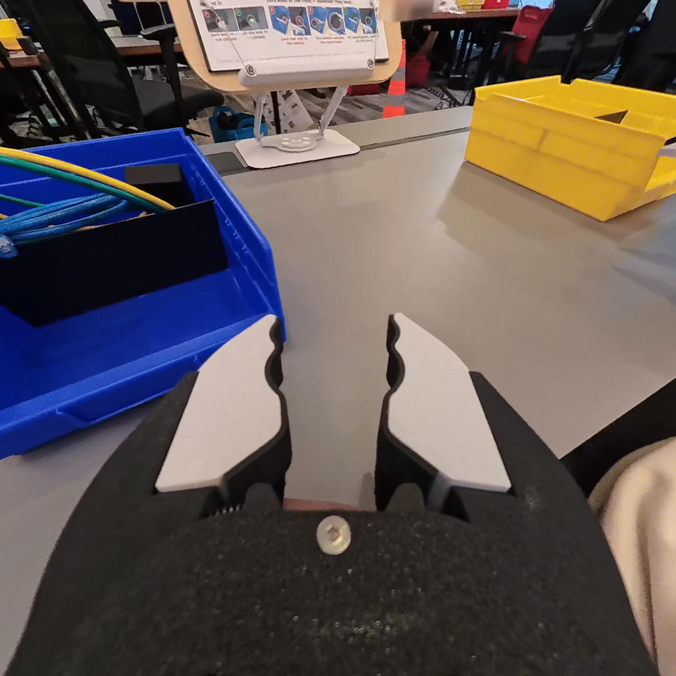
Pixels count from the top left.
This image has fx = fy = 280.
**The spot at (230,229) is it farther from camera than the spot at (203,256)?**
no

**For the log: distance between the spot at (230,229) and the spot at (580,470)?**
13.5 inches

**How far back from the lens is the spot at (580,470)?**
8.6 inches

